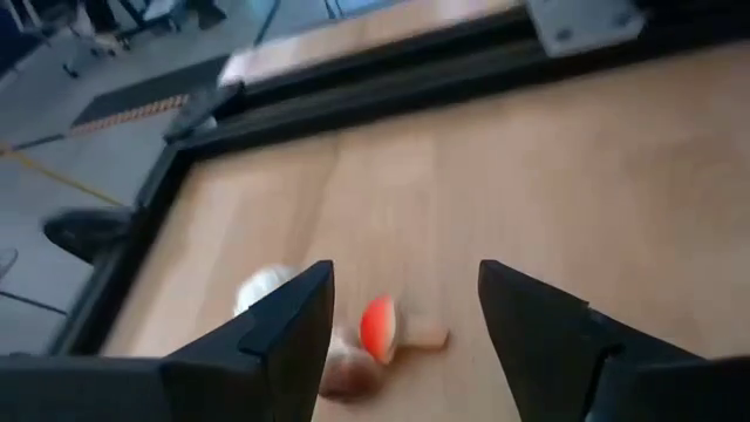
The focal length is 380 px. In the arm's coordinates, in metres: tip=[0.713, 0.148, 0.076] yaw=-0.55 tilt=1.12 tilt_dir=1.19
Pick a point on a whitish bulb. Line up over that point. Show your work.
Whitish bulb: at (272, 276)
Spot straight below the gripper: (452, 352)
Offset right in the image: about -0.069 m
Offset up in the image: about 0.032 m
Image right, in the arm's axes = (cos(yaw), sin(yaw)) = (cos(-0.55), sin(-0.55)) = (0.853, -0.523)
Image up, in the arm's axes = (-sin(yaw), cos(yaw)) = (0.523, 0.853)
Move = offset right * image right + offset up * image up = -0.069 * (0.853, -0.523) + 0.032 * (0.523, 0.853) = (-0.042, 0.063) m
Target = tip + move = (0.713, 0.148) + (-0.042, 0.063) = (0.671, 0.211) m
Length of the move = sqrt((-0.042)^2 + 0.063^2) = 0.076 m
Lined up before the move (within 0.02 m)? 0.076 >= 0.02, so no
